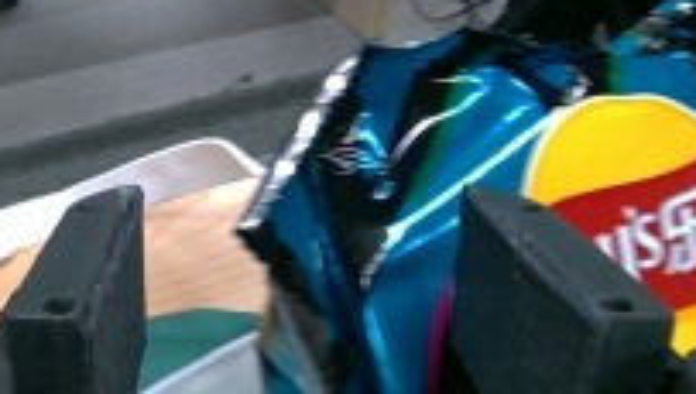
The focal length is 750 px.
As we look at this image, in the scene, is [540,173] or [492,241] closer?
[492,241]

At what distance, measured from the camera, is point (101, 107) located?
1.42 m

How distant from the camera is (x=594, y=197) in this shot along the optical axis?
12.8cm

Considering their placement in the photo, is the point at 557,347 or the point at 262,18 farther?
the point at 262,18

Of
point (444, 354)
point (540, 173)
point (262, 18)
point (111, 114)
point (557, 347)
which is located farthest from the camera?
point (262, 18)

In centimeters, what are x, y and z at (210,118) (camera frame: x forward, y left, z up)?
(144.9, 27.3, 15.6)

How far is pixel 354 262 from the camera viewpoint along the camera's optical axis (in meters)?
0.11

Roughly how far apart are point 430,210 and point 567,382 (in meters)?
0.04

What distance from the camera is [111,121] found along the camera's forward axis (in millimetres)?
1399

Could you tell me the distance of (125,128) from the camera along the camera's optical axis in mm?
1388

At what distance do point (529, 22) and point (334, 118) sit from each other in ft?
4.63

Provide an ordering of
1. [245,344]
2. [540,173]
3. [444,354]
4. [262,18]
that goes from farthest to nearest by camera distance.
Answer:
[262,18], [245,344], [540,173], [444,354]

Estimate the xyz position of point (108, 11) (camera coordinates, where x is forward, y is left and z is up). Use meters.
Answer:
(1.699, 0.569, 0.440)

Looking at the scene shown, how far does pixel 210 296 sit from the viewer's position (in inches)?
12.75

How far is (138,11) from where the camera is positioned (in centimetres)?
171.7

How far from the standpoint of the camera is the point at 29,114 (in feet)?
4.51

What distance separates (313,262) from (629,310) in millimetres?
44

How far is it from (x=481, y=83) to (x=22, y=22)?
1.72m

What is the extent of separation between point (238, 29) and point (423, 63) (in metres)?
1.64

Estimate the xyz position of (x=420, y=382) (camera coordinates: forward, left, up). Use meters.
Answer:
(0.102, -0.009, -0.025)

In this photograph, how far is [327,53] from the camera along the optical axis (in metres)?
1.68

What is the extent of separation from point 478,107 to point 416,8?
1.70 m

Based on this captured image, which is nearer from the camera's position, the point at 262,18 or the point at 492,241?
the point at 492,241
